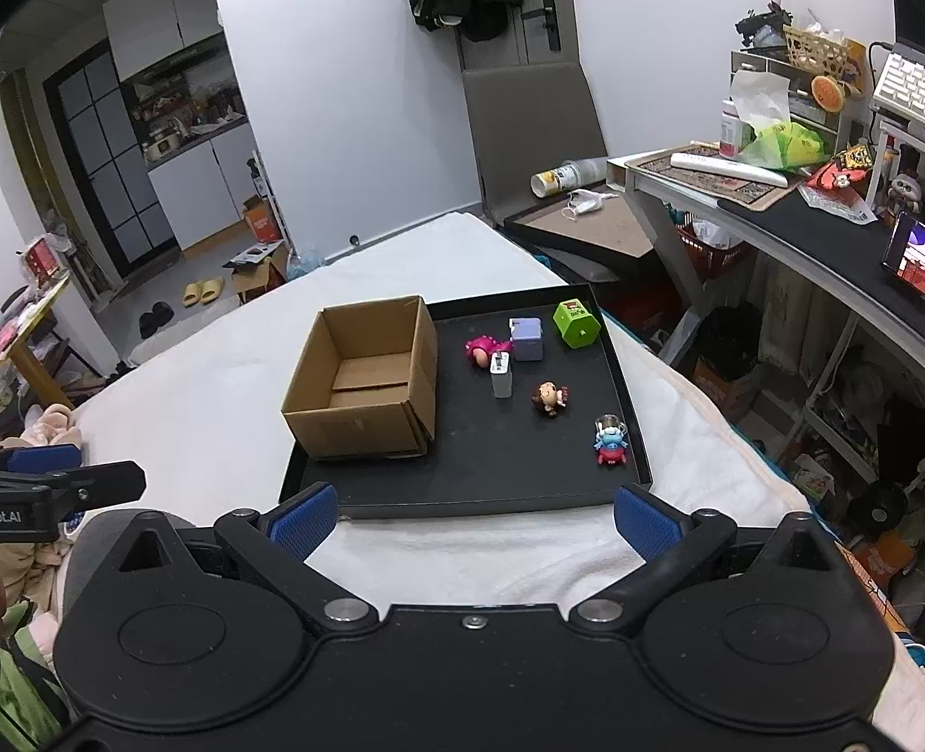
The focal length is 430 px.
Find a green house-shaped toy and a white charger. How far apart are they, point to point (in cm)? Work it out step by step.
Green house-shaped toy: pixel (575, 324), depth ≈ 57.5 cm
White charger: pixel (501, 376), depth ≈ 53.7 cm
Gap in the image plane ≈ 12.6 cm
Depth gap = 57.5 - 53.7 = 3.8 cm
Straight-line distance = √(gap in the image plane² + depth gap²) = √(12.6² + 3.8²) = 13.2 cm
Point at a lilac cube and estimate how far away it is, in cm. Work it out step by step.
Pixel: (526, 338)
Edges: (525, 317), (527, 361)
Span in the image = √((527 - 525)² + (361 - 317)²) = 44 px
True span ≈ 6.1 cm
Distance from the camera = focal length × true span / span in the image = 430 × 6.1 / 44 = 59.6 cm
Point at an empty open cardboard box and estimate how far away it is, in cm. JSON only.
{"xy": [364, 382], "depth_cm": 61.0}
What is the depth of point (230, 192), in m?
2.38
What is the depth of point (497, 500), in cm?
43.1
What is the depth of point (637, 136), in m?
0.98
